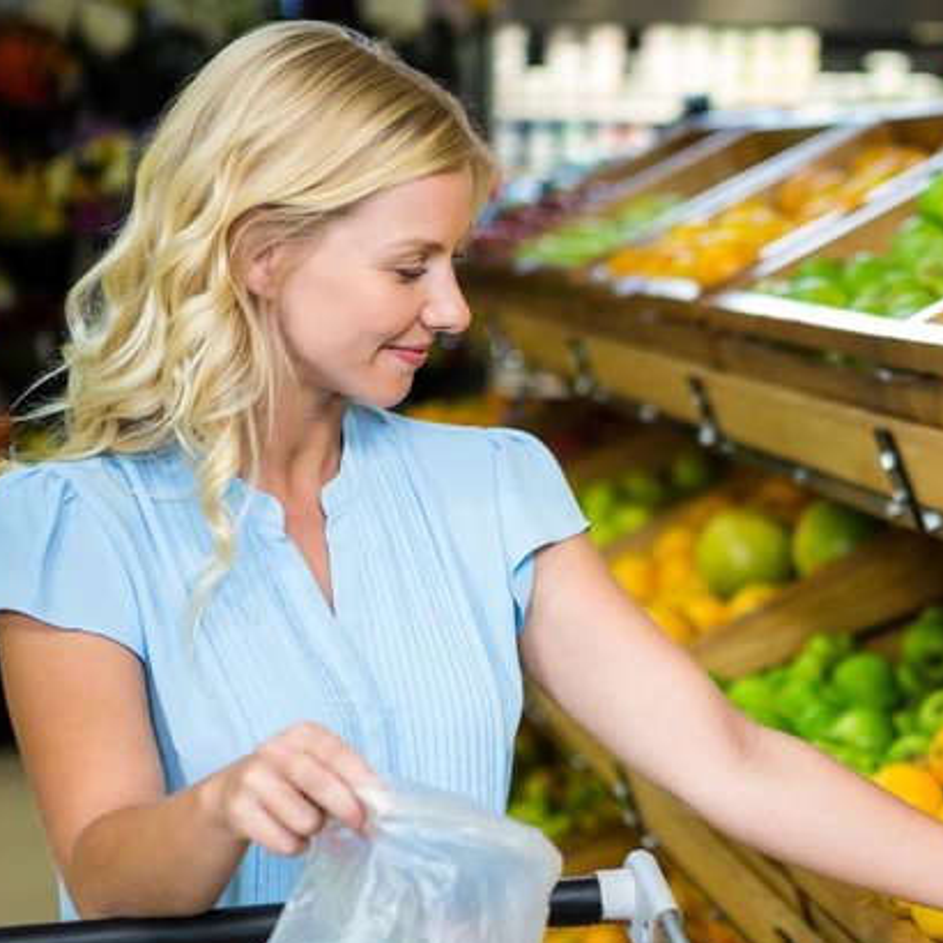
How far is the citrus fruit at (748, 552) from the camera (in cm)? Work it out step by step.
Opposite edges: (694, 552), (790, 552)
Real size ≈ 16.8 cm
Size in the image = 790 - 694 = 96 px
Focal length ≈ 2170 px
Distance = focal length · real size / size in the image = 2170 · 16.8 / 96 = 379.8 cm
